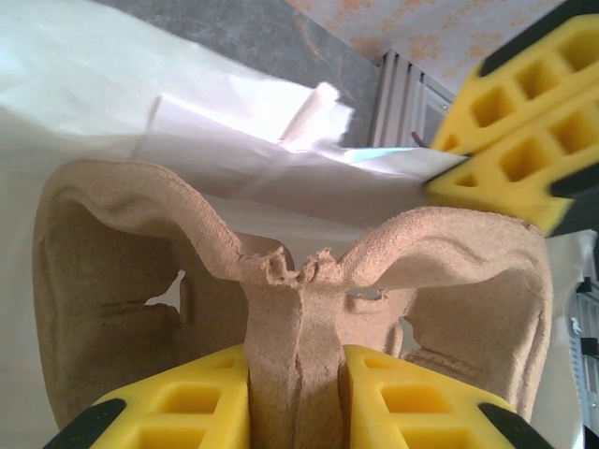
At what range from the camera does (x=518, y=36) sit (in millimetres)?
107

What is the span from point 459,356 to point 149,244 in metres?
0.121

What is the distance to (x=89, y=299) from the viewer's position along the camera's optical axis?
120mm

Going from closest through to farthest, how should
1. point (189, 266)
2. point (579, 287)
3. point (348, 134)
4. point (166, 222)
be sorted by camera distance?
point (166, 222), point (189, 266), point (348, 134), point (579, 287)

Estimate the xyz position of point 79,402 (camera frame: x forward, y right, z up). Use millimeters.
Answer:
(119, -70, -58)

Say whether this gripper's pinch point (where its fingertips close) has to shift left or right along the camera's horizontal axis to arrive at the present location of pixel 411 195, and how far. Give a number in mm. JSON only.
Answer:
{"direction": "right", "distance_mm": 39}

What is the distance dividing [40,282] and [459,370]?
0.479 ft

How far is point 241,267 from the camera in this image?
0.070m

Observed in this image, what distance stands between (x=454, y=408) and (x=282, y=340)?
32 mm

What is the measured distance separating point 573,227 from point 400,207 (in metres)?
0.054

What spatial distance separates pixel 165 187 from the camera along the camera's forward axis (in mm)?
78

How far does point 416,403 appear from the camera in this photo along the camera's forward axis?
2.81 inches

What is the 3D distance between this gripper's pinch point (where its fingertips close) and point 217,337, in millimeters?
40

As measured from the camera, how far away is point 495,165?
10.6 cm

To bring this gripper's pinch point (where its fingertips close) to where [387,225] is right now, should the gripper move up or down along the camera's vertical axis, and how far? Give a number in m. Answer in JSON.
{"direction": "up", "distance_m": 0.035}

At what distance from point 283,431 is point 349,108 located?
0.514 m

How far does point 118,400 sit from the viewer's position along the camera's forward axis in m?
0.064

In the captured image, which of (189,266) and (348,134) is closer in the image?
(189,266)

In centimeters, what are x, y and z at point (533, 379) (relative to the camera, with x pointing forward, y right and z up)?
(12.5, 8.2, -5.3)

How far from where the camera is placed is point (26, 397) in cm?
27.0

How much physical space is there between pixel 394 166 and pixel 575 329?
0.746m

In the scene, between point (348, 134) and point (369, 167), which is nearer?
point (369, 167)

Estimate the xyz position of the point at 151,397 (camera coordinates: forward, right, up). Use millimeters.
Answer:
(65, -26, -31)

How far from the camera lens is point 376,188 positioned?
0.126 m

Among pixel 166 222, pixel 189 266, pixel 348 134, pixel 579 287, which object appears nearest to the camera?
pixel 166 222

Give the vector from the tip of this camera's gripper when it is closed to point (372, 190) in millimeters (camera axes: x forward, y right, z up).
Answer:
(34, 26, 47)

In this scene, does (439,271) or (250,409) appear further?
(439,271)
